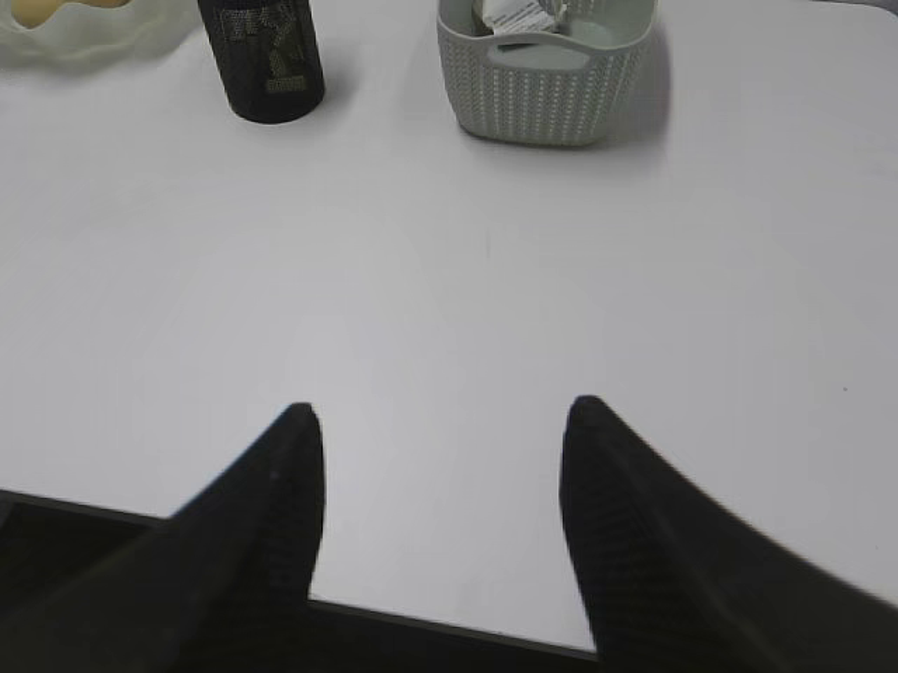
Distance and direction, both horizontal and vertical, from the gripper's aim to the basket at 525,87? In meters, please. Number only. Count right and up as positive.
+0.06, +0.02
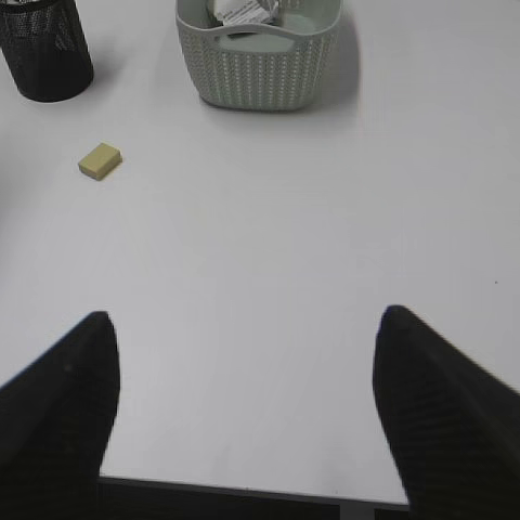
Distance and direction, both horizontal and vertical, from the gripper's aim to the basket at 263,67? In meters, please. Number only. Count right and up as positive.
+0.02, +0.02
